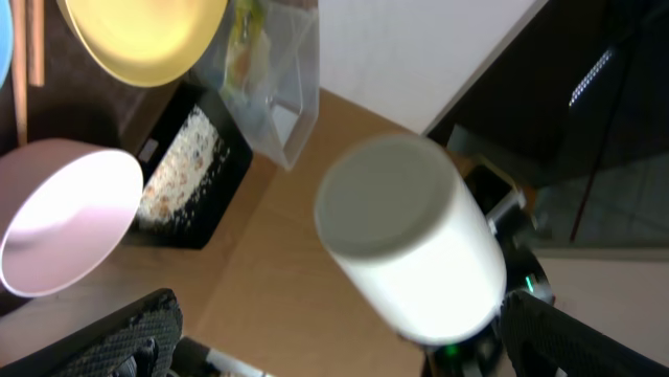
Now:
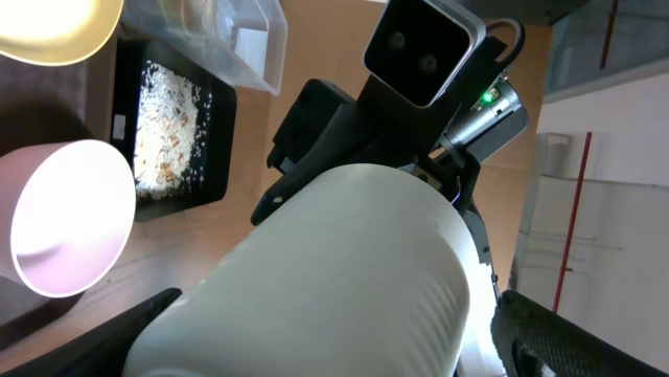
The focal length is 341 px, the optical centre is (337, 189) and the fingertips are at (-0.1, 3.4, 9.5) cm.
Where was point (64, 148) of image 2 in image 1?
[100, 151]
